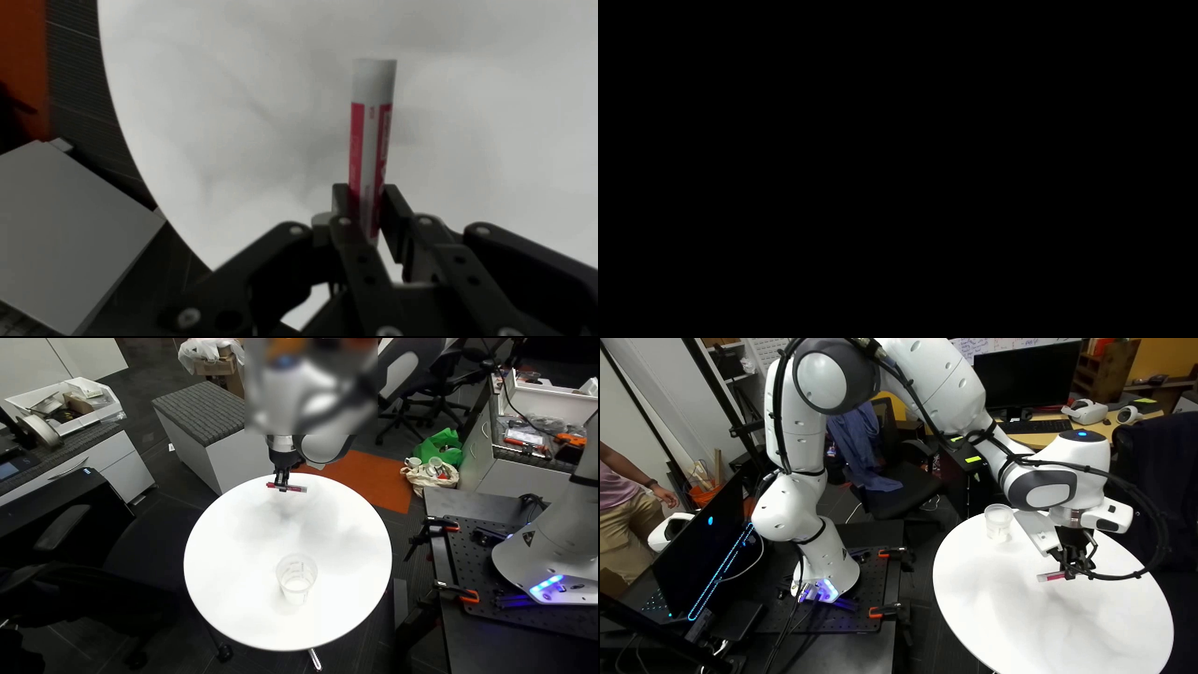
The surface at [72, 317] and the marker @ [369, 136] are 90.3cm apart.
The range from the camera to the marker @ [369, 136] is 14.5cm.
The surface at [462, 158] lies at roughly 28.8cm from the camera.
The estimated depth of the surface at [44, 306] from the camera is 75.1cm.
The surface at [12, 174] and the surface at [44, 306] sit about 37.2cm from each other.
